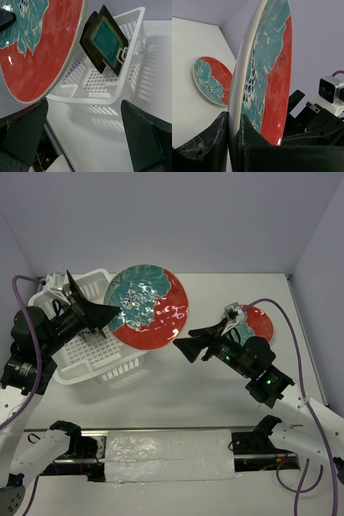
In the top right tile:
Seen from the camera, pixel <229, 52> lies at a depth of 94.4 cm.
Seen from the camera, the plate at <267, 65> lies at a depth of 21.1 cm.
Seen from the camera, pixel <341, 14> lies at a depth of 74.8 cm.
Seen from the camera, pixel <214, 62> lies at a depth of 76.7 cm.
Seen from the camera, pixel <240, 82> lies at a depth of 11.7 cm.
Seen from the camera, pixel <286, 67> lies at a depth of 24.6 cm.
